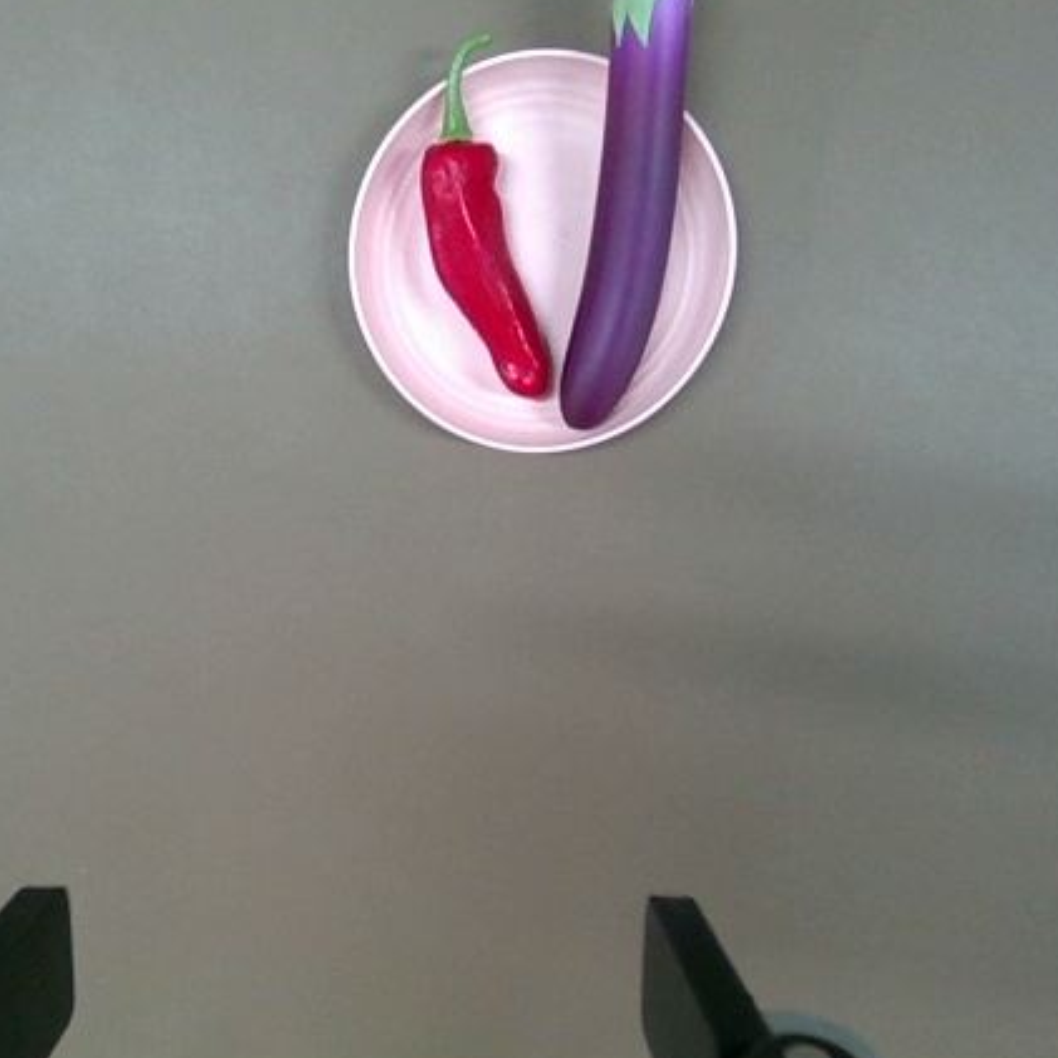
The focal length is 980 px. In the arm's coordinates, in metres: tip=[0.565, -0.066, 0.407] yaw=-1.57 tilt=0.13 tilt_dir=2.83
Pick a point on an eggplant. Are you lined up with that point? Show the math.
Eggplant: at (639, 182)
Spot straight below the gripper: (430, 541)
Error right in the image ~ 0.103 m
Error up in the image ~ 0.181 m
Image right, in the arm's axes = (cos(yaw), sin(yaw)) = (cos(-1.57), sin(-1.57)) = (0.001, -1.000)
Image up, in the arm's axes = (-sin(yaw), cos(yaw)) = (1.000, 0.001)
Move = error right * image right + error up * image up = 0.103 * (0.001, -1.000) + 0.181 * (1.000, 0.001) = (0.181, -0.103) m
New position = tip + move = (0.565, -0.066) + (0.181, -0.103) = (0.746, -0.169) m
Distance to move = sqrt(0.181**2 + (-0.103)**2) = 0.208 m
Lined up (within 0.02 m)? 0.208 >= 0.02, so no
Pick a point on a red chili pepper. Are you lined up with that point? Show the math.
Red chili pepper: at (476, 270)
Spot straight below the gripper: (430, 541)
Error right in the image ~ 0.027 m
Error up in the image ~ 0.146 m
Image right, in the arm's axes = (cos(yaw), sin(yaw)) = (cos(-1.57), sin(-1.57)) = (0.001, -1.000)
Image up, in the arm's axes = (-sin(yaw), cos(yaw)) = (1.000, 0.001)
Move = error right * image right + error up * image up = 0.027 * (0.001, -1.000) + 0.146 * (1.000, 0.001) = (0.146, -0.027) m
New position = tip + move = (0.565, -0.066) + (0.146, -0.027) = (0.711, -0.093) m
Distance to move = sqrt(0.146**2 + (-0.027)**2) = 0.148 m
Lined up (within 0.02 m)? 0.148 >= 0.02, so no
